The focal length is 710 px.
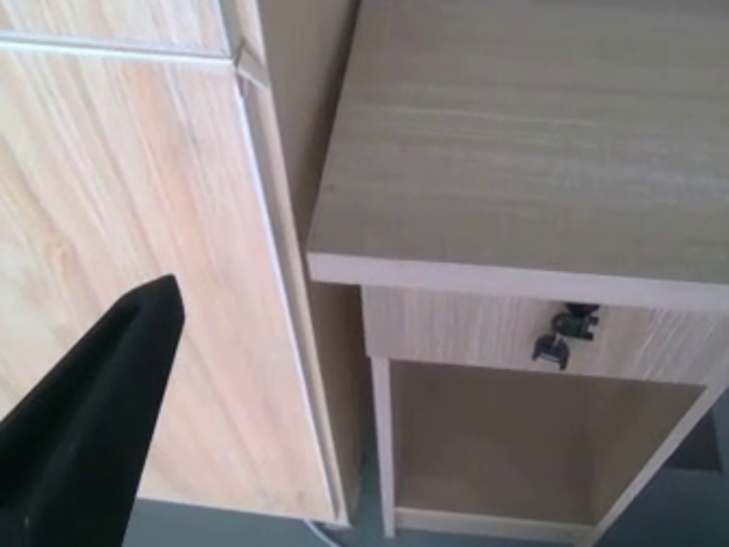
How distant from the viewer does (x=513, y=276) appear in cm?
42.9

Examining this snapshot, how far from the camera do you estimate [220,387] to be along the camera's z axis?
2.204 feet

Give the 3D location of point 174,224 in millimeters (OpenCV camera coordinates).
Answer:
(-124, -31, 485)

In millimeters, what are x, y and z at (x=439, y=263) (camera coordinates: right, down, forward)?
(45, -5, 429)

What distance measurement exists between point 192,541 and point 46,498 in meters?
1.065

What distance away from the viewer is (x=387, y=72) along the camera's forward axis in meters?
0.536

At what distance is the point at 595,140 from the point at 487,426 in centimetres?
58.5

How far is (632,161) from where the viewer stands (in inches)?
18.88

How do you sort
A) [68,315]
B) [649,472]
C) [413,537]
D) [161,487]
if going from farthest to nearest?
1. [413,537]
2. [161,487]
3. [649,472]
4. [68,315]

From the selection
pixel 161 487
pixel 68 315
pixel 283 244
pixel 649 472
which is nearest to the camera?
pixel 283 244

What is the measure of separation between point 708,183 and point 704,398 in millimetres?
218

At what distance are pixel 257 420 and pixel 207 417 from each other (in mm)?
54

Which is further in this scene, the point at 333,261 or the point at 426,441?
the point at 426,441

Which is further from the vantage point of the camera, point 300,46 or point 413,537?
point 413,537

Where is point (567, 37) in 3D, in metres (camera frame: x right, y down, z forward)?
(0.156, -0.179, 0.560)

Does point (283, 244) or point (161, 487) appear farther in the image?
point (161, 487)

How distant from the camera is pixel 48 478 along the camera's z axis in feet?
0.283

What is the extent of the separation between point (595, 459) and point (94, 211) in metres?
0.729

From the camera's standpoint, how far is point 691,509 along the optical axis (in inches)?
41.61

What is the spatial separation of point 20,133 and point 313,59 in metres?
0.185

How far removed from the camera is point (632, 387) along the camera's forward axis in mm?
798

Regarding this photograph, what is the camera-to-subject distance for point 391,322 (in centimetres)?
51.7

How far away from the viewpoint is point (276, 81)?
16.25 inches
